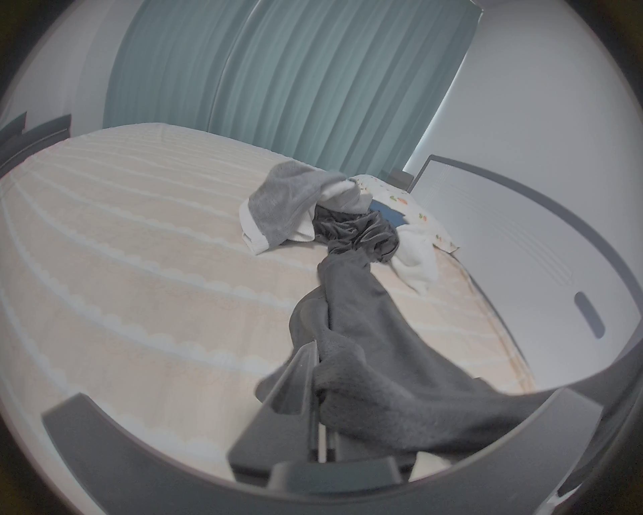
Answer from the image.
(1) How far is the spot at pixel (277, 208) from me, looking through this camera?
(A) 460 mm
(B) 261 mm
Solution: (B) 261 mm
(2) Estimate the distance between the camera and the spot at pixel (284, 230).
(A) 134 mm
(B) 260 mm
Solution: (B) 260 mm
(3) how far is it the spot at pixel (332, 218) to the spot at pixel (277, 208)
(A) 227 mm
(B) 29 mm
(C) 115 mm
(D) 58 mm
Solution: (C) 115 mm
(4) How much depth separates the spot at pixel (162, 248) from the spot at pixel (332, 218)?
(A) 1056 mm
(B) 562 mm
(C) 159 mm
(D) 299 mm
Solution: (C) 159 mm
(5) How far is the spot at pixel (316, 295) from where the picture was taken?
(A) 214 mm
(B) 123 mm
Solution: (A) 214 mm
